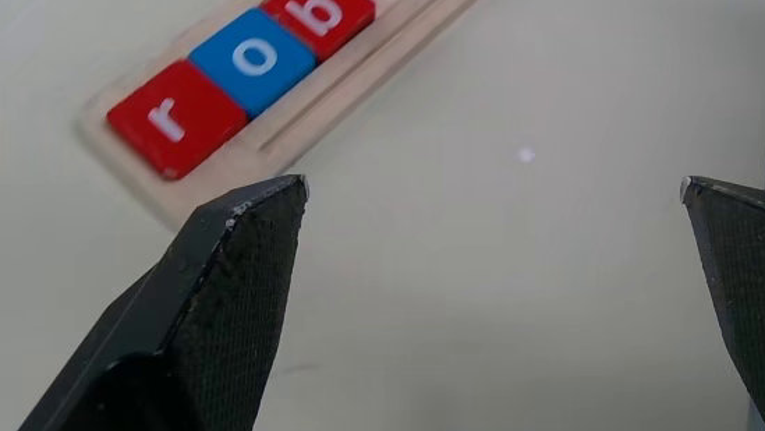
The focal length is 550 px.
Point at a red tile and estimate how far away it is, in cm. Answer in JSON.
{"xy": [177, 117], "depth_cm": 17.6}
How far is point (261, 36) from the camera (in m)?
0.193
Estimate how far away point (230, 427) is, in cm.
6.9
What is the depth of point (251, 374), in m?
0.075
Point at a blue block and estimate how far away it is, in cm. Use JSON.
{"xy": [252, 59], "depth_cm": 18.9}
